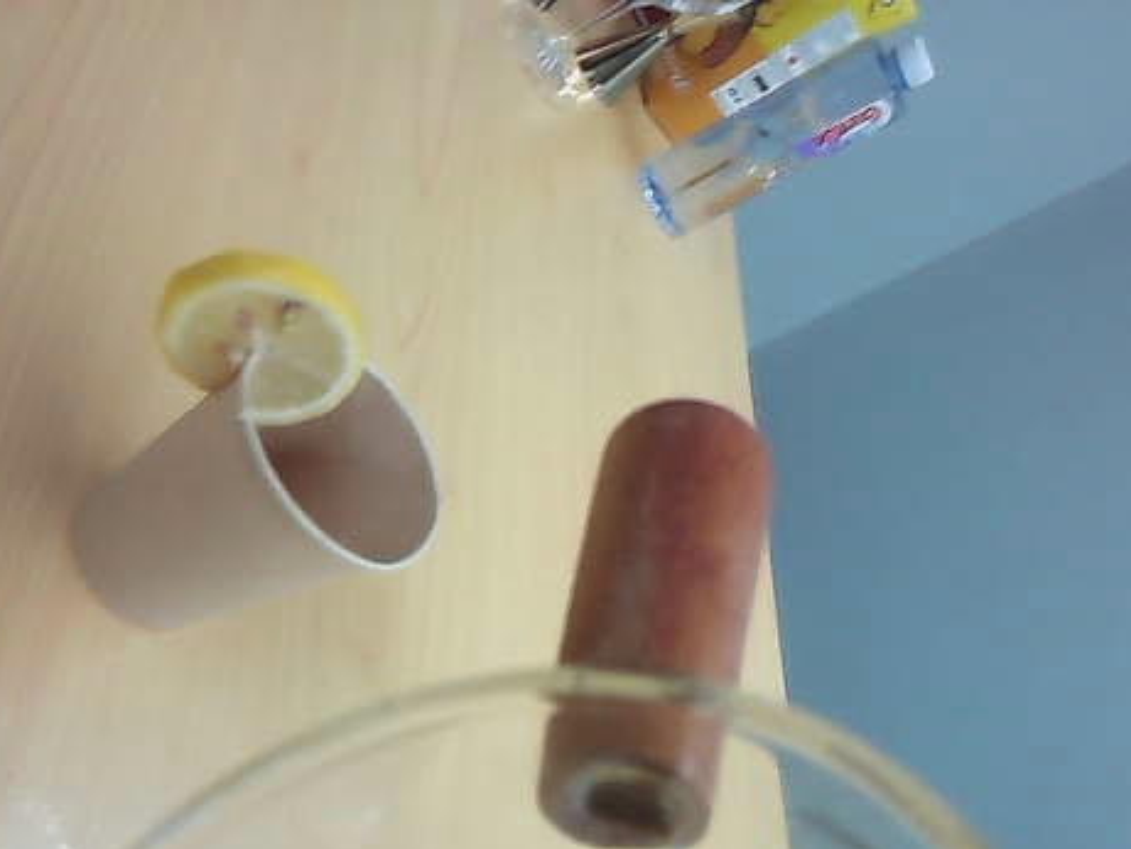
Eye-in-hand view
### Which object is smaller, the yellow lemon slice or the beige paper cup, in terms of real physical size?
yellow lemon slice

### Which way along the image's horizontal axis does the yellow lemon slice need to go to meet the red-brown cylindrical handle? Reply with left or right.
right

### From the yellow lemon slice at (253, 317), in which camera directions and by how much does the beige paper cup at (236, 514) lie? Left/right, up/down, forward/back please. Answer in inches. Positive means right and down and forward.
(-0.3, +2.1, +0.2)

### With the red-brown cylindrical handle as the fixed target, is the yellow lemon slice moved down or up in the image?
down

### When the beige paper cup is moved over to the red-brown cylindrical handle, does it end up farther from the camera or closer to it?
closer

